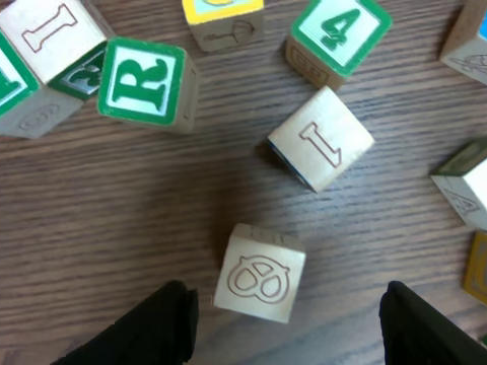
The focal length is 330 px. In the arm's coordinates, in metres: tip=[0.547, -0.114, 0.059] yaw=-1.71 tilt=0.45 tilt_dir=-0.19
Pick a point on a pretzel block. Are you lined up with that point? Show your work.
Pretzel block: pixel (260, 274)
Going straight down, the gripper lands at: (273, 270)
Error right in the image ≈ -0.005 m
Error up in the image ≈ -0.001 m
Image right, in the arm's axes = (cos(yaw), sin(yaw)) = (cos(-1.71), sin(-1.71)) = (-0.139, -0.990)
Image up, in the arm's axes = (-sin(yaw), cos(yaw)) = (0.990, -0.139)
Move = error right · image right + error up · image up = -0.005 · (-0.139, -0.990) + (-0.001) · (0.990, -0.139) = (0.000, 0.005) m
Target = tip + move = (0.547, -0.114) + (0.000, 0.005) = (0.547, -0.109) m
Distance to move = √(0.000² + 0.005²) = 0.005 m
Lined up (within 0.02 m)? 0.005 < 0.02, so yes
